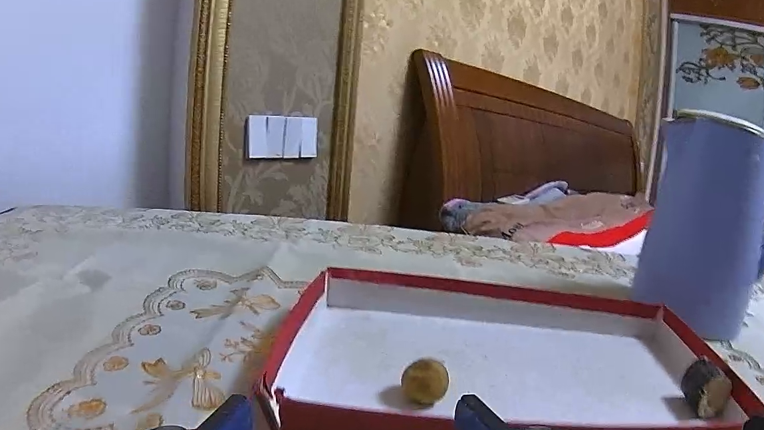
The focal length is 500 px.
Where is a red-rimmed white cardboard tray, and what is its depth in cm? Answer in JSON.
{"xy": [590, 366], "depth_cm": 35.5}
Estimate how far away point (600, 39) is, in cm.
200.0
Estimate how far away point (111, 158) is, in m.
0.893
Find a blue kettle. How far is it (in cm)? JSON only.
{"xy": [708, 246], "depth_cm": 41.8}
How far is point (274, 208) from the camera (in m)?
1.089
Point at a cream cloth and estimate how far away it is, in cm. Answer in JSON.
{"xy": [98, 324], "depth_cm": 35.7}
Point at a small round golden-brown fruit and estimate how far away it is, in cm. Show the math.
Location: (423, 381)
Endpoints: (401, 382), (448, 382)
Size in pixels = 448 − 401 = 47 px
Physical size ≈ 2.8 cm
Distance from the camera = focal length × physical size ÷ size in pixels = 500 × 2.8 ÷ 47 = 29.8 cm
